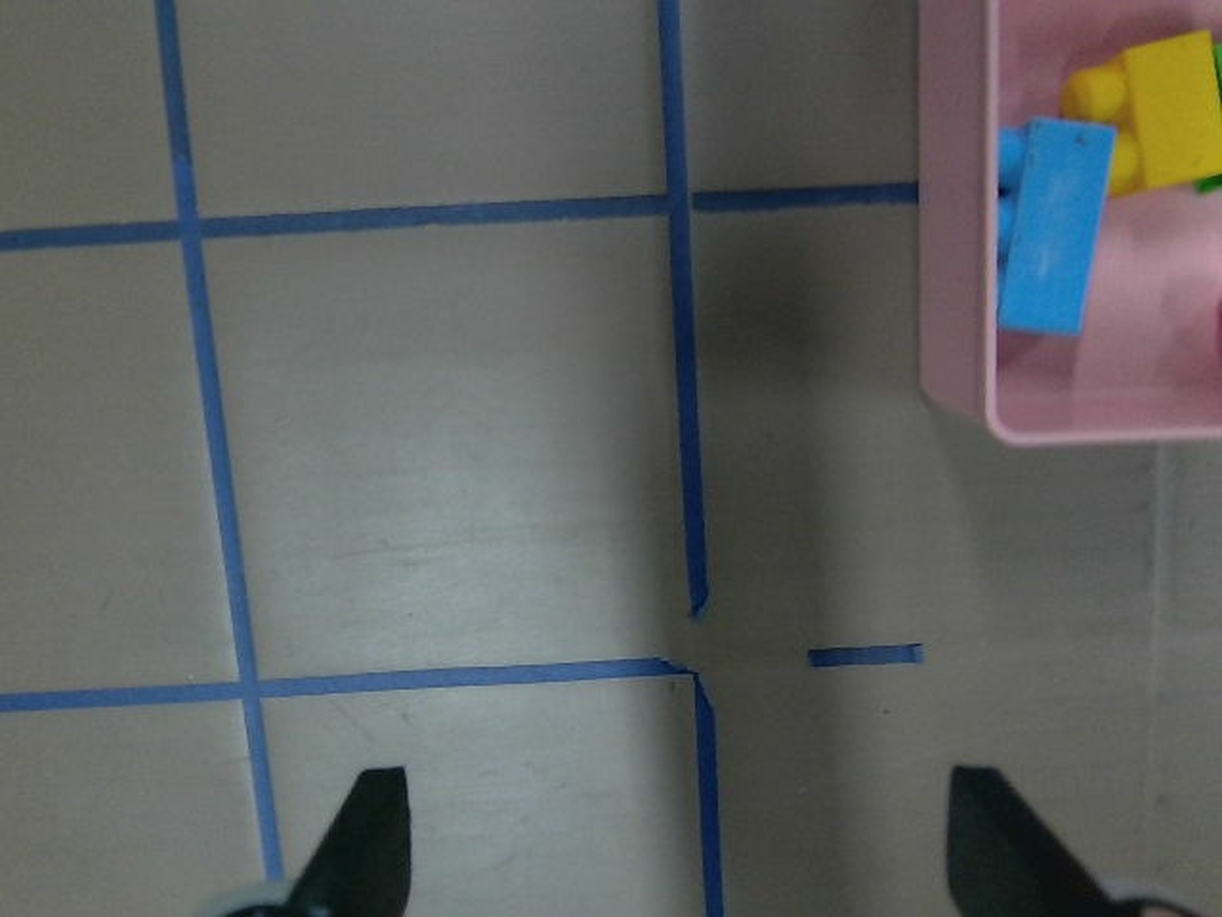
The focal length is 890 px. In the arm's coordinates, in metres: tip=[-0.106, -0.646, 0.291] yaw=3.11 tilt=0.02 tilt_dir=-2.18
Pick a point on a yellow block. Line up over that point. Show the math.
Yellow block: pixel (1156, 90)
Going straight down, the gripper lands at: (640, 516)
Gap right in the image ≈ 0.236 m
Gap up in the image ≈ 0.197 m
Image right, in the arm's axes = (cos(yaw), sin(yaw)) = (cos(3.11), sin(3.11)) = (-1.000, 0.032)
Image up, in the arm's axes = (-sin(yaw), cos(yaw)) = (-0.032, -1.000)
Move = gap right · image right + gap up · image up = 0.236 · (-1.000, 0.032) + 0.197 · (-0.032, -1.000) = (-0.242, -0.189) m
Target = tip + move = (-0.106, -0.646) + (-0.242, -0.189) = (-0.348, -0.835) m
Length of the move = √((-0.242)² + (-0.189)²) = 0.307 m
Lined up to begin with (within 0.02 m)? 0.307 ≥ 0.02, so no
